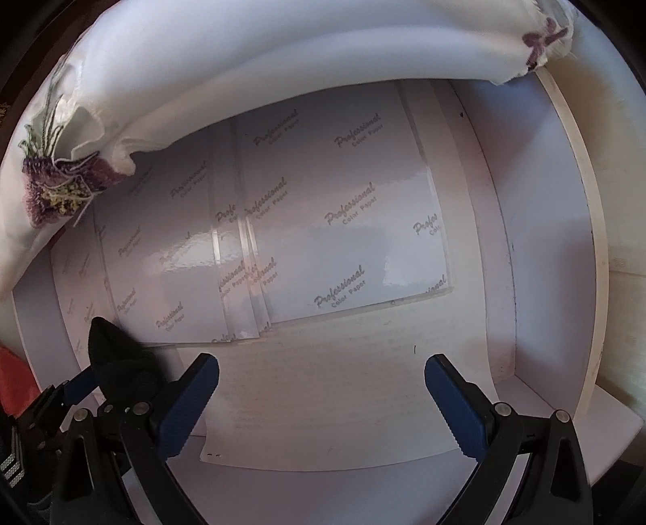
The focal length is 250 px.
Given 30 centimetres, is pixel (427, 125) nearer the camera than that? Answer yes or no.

yes

